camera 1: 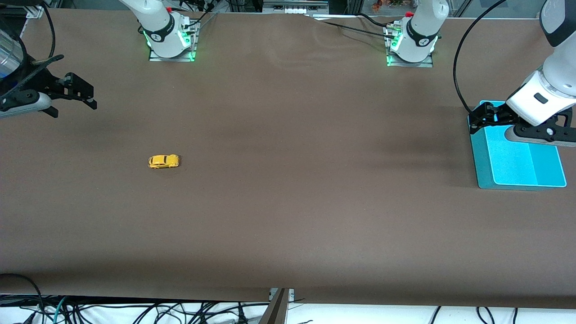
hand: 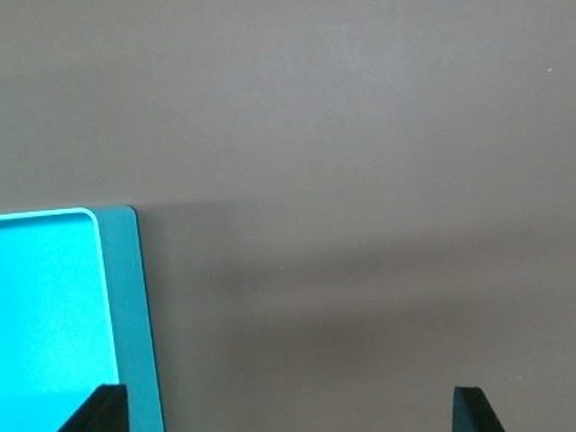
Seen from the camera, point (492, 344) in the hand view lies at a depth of 0.550 metres.
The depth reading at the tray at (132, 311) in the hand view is 0.542 metres.
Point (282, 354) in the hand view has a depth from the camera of 0.579 metres.
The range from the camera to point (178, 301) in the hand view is 0.585 metres.
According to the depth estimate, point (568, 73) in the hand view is 0.503 metres from the camera.
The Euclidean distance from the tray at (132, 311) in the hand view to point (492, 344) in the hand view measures 0.358 metres.
